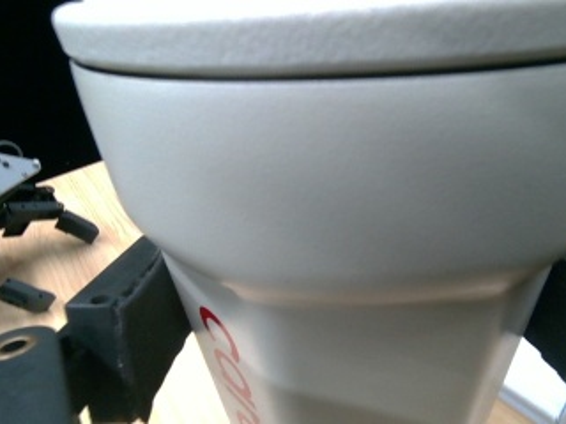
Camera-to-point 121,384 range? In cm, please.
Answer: Approximately 6.9 centimetres.
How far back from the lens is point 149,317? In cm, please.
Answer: About 7.4 centimetres from the camera.
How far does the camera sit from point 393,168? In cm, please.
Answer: About 4.3 centimetres from the camera.
